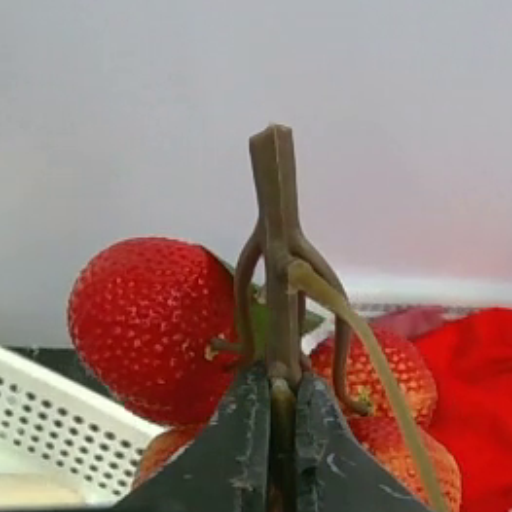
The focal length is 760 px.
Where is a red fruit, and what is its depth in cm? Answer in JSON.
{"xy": [150, 302], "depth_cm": 17.3}
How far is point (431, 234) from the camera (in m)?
0.603
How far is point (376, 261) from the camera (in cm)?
61.5
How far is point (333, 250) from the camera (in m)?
0.592
